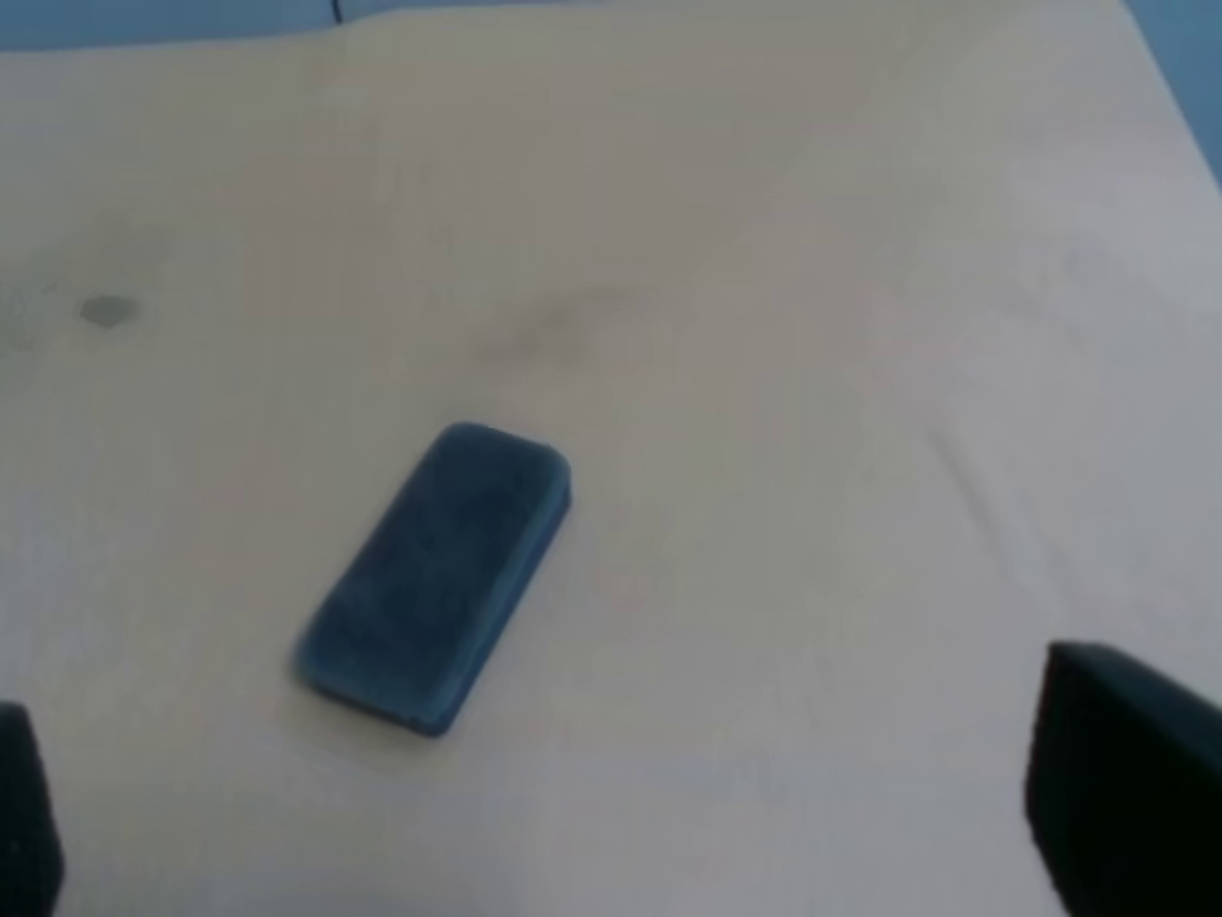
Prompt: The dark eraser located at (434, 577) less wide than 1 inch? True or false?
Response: False.

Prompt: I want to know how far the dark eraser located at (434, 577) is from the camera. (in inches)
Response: Roughly 15.9 inches.

